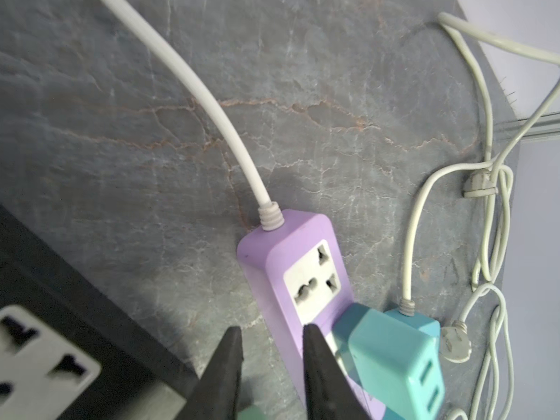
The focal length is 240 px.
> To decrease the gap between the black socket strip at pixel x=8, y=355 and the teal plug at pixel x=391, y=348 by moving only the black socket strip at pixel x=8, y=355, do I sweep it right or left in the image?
right
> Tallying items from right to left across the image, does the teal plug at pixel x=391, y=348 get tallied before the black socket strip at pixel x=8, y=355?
yes
